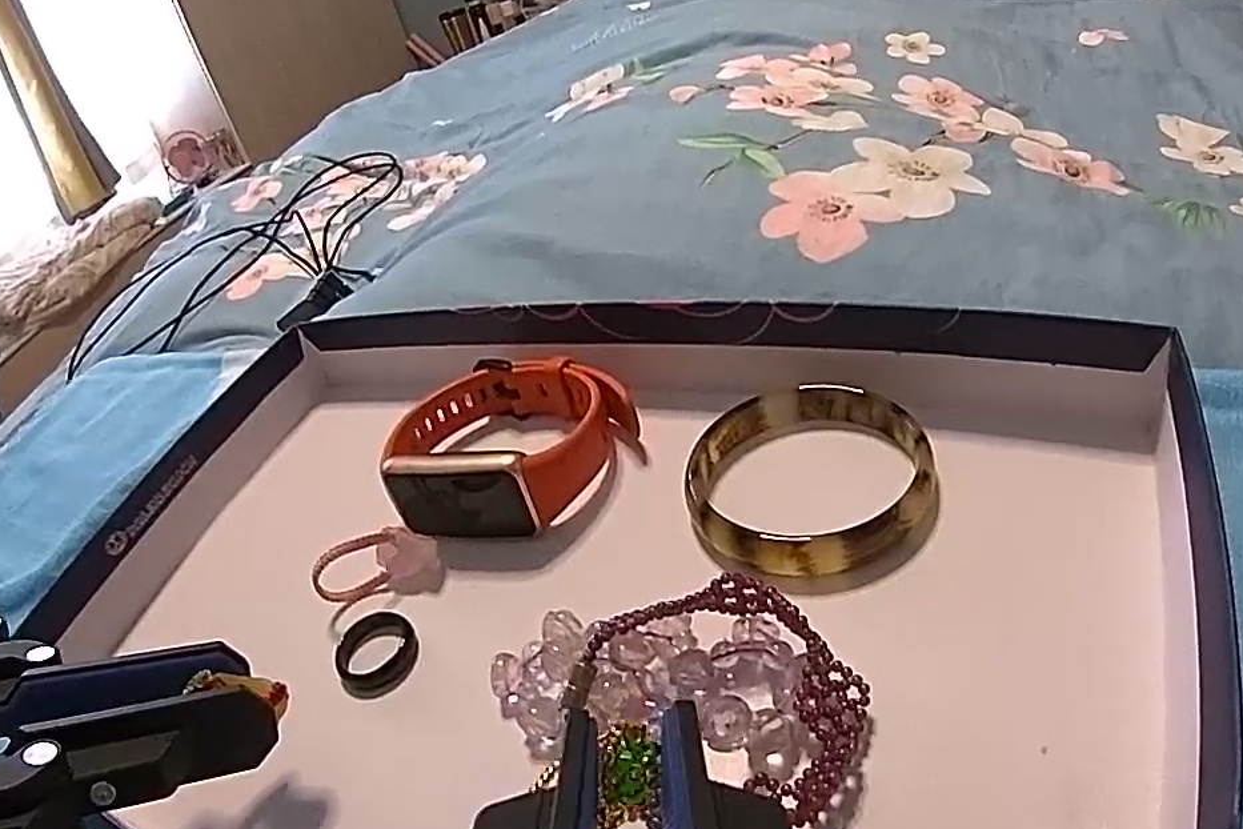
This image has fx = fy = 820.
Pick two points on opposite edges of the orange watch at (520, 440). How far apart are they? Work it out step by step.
Real span ≈ 7.0 cm
Opposite edges: (403, 519), (612, 379)
Span in pixels = √((612 - 403)² + (519 - 379)²) = 252 px
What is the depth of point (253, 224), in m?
0.871
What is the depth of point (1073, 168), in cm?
44.3
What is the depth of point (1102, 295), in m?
0.330
